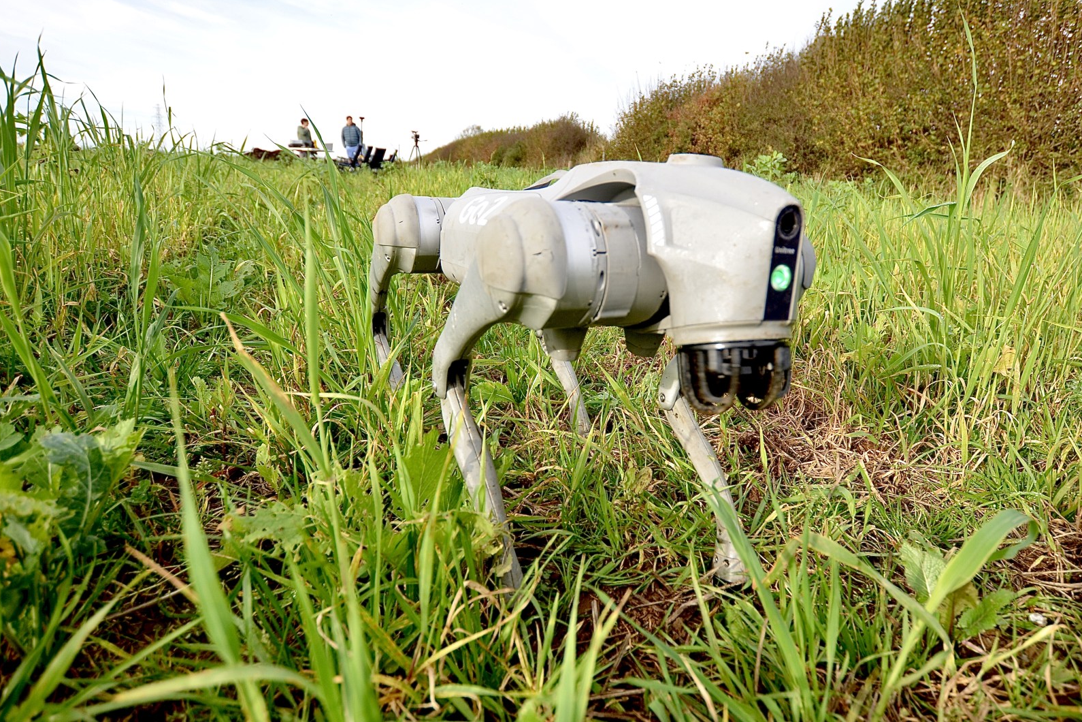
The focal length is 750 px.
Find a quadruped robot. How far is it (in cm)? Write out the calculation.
Pixel: (610, 276)
Endpoints: (370, 284), (797, 300)
Size in the image = √((797 - 370)² + (300 - 284)²) = 427 px
Actual size ≈ 38.2 cm
Distance from the camera = focal length · actual size / size in the image = 750 · 38.2 / 427 = 67.1 cm
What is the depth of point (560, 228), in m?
0.653
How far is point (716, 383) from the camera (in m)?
0.658
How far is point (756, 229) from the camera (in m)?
0.626
